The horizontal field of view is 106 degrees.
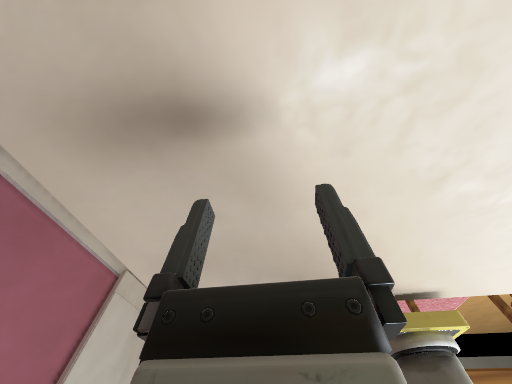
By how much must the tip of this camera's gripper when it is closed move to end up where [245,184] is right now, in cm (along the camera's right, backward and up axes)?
(-1.8, -12.7, 1.6)

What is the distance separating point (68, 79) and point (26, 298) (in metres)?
1.972

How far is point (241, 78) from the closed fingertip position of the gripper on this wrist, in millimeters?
125

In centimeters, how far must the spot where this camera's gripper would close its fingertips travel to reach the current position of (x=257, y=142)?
11.1

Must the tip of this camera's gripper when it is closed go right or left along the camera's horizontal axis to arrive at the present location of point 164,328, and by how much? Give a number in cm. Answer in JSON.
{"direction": "left", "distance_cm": 3.2}

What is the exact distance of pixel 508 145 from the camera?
221mm

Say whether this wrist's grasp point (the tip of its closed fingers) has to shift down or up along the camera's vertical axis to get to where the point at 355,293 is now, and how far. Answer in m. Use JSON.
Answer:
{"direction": "down", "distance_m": 0.025}

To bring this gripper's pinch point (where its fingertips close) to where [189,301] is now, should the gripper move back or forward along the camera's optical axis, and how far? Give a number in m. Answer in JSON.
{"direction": "back", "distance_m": 0.064}

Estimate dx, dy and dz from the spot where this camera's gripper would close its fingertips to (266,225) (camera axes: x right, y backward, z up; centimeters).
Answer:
(1.2, -17.5, -4.6)

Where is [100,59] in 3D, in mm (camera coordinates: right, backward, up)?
(-139, -175, 119)

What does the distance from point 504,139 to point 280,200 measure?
25.8 cm

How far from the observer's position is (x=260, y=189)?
26.2cm

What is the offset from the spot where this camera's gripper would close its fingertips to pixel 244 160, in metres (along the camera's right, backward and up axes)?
(-0.018, -0.105, 0.044)

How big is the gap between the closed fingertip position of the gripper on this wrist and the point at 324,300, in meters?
0.078

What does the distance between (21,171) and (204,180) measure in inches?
74.61

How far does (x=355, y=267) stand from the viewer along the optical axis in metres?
0.076

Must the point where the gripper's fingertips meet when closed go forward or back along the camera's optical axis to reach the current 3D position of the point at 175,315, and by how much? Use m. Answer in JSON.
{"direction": "back", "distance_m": 0.067}

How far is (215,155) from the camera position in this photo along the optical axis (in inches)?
9.13

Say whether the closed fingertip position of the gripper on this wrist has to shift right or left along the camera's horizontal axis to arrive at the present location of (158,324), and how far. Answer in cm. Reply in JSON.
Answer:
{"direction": "left", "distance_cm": 3.5}

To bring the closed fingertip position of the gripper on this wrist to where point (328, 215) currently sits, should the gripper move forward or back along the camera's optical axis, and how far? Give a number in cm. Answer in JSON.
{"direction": "back", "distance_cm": 3.1}
